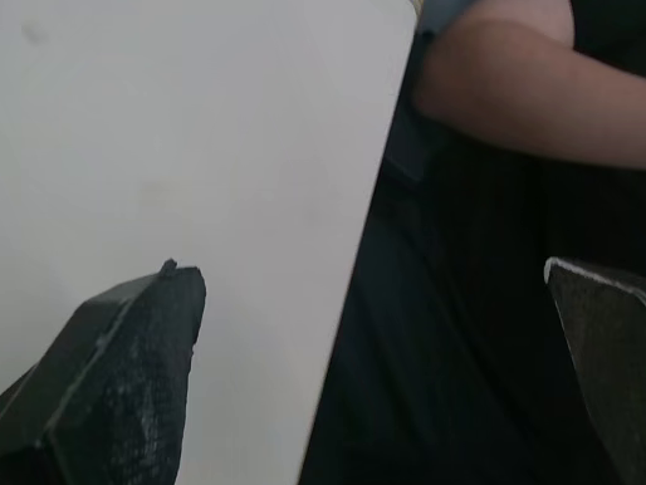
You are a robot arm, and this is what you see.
1. Which is nearer to the camera, would you say: the point at column 587, row 376 or the point at column 536, row 8?
The point at column 587, row 376.
2. Could you check if the point at column 181, row 318 is closer to the camera than 50 millimetres? (yes/no)
No.
3. Does the point at column 547, row 117 or the point at column 629, row 293 sit farther from the camera?
The point at column 547, row 117.
4. How far does the point at column 494, row 92 lie from the point of view of this shot? No need to be exact. Say it as you would aloud.
Four hundred twelve millimetres.
5. Find the distance between the point at column 611, row 367 and the camera. No need to be exact. Say it as you would aloud.
Seventy-six millimetres.
6. What's the straight distance from the point at column 611, row 367 over to the point at column 536, row 8? No need to be exact. Say it as you would aloud.
Four hundred forty-eight millimetres.
